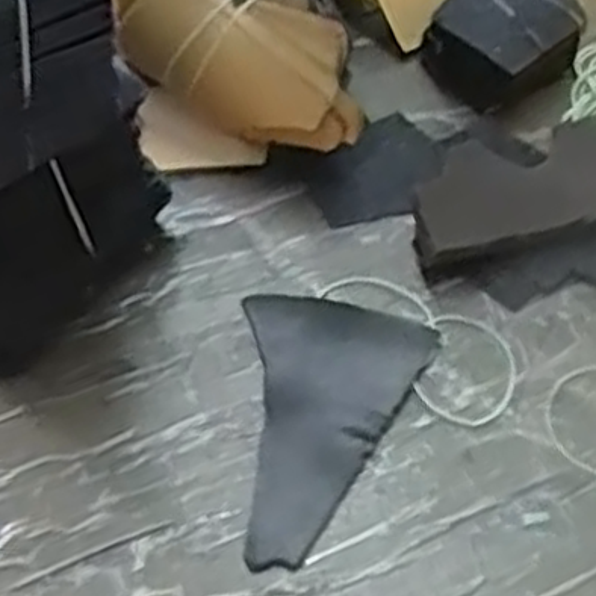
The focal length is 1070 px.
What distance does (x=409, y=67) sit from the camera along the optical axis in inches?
22.38

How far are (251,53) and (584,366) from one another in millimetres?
202

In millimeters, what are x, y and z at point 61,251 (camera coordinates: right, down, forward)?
(-93, -18, 440)

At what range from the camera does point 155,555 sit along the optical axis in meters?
0.41

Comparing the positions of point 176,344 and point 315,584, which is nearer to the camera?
point 315,584

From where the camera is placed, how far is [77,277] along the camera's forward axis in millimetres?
462

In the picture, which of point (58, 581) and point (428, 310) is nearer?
point (58, 581)

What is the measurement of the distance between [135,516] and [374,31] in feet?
0.97

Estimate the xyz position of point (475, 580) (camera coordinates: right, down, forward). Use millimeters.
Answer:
(69, 109, 407)

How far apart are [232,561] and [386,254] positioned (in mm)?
160

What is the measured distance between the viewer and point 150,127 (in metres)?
0.54

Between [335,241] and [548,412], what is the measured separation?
12.9 centimetres

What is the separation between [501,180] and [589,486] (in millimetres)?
149

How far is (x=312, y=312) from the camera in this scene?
47.7 centimetres

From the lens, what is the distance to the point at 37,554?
0.41m

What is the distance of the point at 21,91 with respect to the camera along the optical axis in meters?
0.36

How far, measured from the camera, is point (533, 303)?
479mm

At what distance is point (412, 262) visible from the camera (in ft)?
1.61

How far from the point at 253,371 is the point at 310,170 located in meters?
0.12

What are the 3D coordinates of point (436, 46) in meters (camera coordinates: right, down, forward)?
(0.071, -0.129, 0.541)
